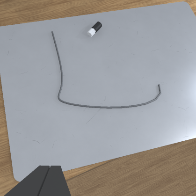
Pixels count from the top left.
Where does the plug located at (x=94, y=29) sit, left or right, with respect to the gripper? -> Easy: right.
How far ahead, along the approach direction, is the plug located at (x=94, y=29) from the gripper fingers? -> 37.7cm.
